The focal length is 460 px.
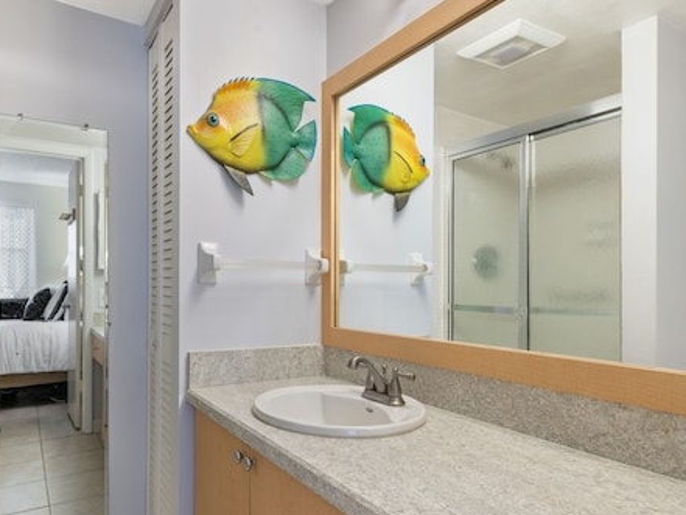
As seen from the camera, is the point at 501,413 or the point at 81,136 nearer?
the point at 501,413

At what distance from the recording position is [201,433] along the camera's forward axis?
1.37 m

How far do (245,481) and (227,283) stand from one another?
26.0 inches

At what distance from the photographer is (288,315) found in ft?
5.48

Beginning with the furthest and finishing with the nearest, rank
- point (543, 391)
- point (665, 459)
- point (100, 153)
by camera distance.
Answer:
point (100, 153) > point (543, 391) > point (665, 459)

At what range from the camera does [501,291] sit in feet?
4.15

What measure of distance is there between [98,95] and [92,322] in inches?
35.8

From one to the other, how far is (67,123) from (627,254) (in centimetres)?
187

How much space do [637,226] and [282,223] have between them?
3.47 ft

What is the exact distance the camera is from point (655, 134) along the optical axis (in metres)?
1.00

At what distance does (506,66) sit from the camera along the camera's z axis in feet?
4.24

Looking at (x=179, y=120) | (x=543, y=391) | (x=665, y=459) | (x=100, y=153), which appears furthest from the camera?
(x=100, y=153)

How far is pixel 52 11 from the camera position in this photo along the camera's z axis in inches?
67.9

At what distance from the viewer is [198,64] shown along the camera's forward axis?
154 centimetres

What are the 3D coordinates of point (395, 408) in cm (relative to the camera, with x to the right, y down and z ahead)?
(14, 40, 122)

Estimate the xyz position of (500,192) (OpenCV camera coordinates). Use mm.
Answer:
(406, -166, 1304)

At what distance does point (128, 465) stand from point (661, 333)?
1.83 meters

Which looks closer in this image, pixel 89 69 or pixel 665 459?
pixel 665 459

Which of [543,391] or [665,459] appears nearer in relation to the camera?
[665,459]

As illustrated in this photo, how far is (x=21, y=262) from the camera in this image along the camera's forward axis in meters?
1.60

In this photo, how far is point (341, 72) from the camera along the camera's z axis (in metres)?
1.73

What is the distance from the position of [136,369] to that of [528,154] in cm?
159

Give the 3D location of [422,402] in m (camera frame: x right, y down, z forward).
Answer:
(0.22, 0.42, 1.34)
